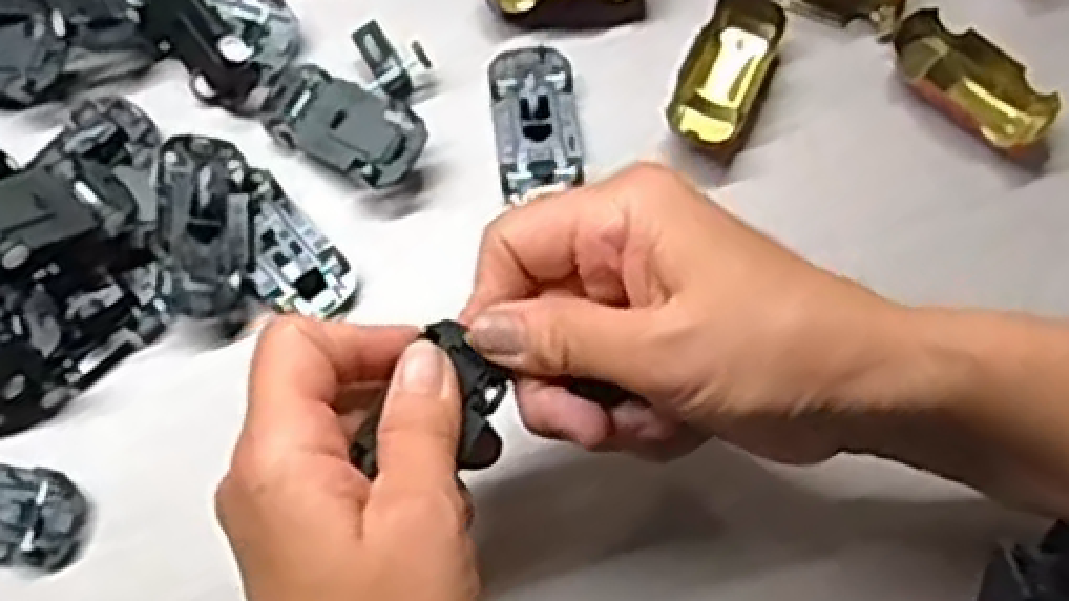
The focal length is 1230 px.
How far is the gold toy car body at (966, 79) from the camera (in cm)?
45.8
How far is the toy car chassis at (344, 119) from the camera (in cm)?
44.7
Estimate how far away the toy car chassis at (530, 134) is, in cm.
45.3
